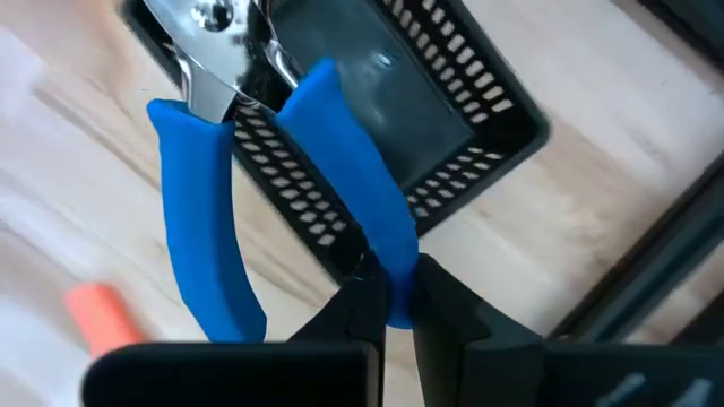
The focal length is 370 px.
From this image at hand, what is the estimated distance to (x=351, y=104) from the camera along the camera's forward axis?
205 millimetres

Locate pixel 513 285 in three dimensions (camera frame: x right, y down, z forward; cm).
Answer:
(8.8, 4.7, 21.4)

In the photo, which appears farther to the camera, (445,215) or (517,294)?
(517,294)

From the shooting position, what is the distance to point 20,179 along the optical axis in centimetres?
21.8

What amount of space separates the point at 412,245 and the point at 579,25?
18.3cm

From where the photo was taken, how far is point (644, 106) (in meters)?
0.20

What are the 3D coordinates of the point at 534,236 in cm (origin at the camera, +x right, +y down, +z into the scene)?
(9.9, 1.8, 21.0)

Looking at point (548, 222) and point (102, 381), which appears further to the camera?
point (548, 222)

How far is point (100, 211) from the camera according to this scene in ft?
0.72

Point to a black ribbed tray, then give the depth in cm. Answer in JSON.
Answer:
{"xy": [475, 102], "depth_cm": 18.2}

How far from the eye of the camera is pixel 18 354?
230 millimetres

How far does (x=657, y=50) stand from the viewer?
7.74 inches

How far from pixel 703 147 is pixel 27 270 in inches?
15.84

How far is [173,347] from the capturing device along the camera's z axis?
35mm

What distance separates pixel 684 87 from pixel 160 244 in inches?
12.25

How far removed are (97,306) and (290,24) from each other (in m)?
0.20

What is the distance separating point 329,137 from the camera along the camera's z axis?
8.0cm

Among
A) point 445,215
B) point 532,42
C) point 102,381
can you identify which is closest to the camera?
point 102,381
